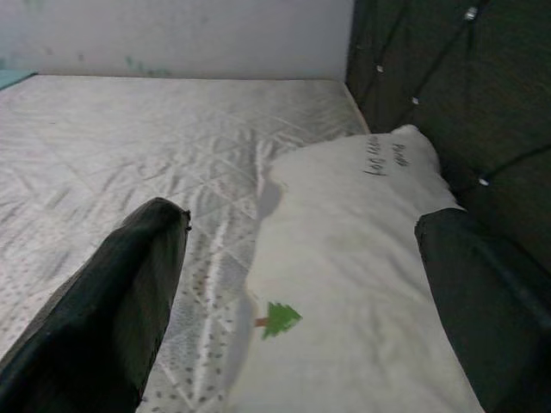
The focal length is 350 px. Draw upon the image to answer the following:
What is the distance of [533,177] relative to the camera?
0.391 meters

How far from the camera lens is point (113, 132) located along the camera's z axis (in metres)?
0.992

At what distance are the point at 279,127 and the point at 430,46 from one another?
1.573ft

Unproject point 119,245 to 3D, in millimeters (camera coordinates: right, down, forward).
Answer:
(-31, 8, 71)

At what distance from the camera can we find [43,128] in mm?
1010

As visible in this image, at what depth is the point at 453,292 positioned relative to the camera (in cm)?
8.5

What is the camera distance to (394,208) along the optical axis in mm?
438

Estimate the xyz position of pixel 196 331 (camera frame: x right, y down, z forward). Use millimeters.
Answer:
(-110, 180, 500)

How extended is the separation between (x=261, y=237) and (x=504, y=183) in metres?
0.317

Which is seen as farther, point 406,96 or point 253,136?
point 253,136

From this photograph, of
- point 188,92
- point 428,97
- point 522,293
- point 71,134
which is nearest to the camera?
point 522,293

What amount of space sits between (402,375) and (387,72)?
746 mm

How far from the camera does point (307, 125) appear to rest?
40.85 inches

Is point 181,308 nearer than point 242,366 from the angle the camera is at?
No

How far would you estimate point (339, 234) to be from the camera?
418 millimetres

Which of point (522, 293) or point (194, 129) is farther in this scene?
point (194, 129)

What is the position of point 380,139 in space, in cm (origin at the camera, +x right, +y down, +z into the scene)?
(18.6, -11.4, 61.5)

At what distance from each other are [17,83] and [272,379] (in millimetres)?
1497

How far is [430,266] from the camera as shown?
0.096 metres

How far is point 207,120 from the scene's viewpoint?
1.063 metres

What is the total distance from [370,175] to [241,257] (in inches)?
10.38

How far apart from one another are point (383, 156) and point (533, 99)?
7.91 inches

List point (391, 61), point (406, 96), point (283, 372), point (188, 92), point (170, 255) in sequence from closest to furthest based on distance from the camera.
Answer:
point (170, 255), point (283, 372), point (406, 96), point (391, 61), point (188, 92)
